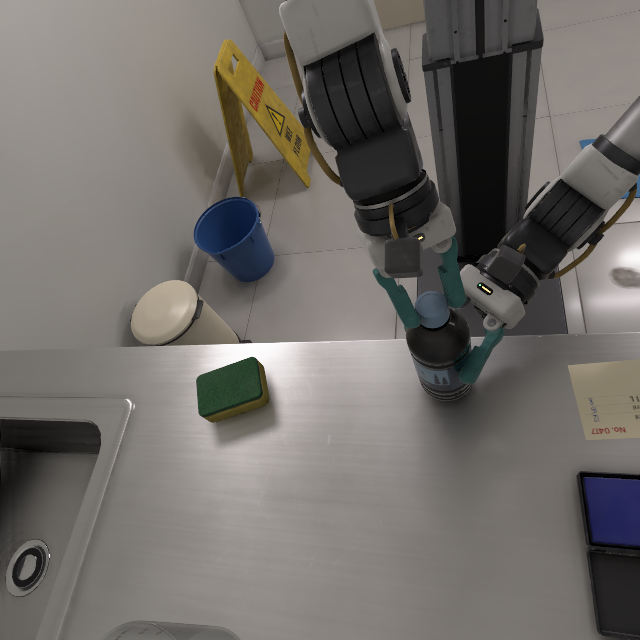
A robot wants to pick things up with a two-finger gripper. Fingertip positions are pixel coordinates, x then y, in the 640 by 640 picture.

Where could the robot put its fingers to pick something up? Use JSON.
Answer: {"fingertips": [[246, 416], [262, 360]]}

